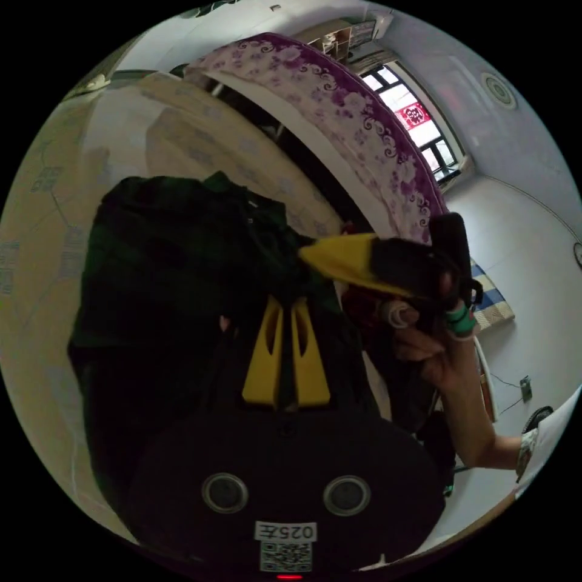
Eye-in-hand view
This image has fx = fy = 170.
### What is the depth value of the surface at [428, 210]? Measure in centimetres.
66.0 centimetres

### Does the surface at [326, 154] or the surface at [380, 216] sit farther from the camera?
The surface at [380, 216]

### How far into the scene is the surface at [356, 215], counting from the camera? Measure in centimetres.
82.5 centimetres

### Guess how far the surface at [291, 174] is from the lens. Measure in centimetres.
67.6 centimetres

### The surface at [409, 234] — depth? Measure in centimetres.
76.5 centimetres

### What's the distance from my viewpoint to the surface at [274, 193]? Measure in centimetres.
60.0 centimetres

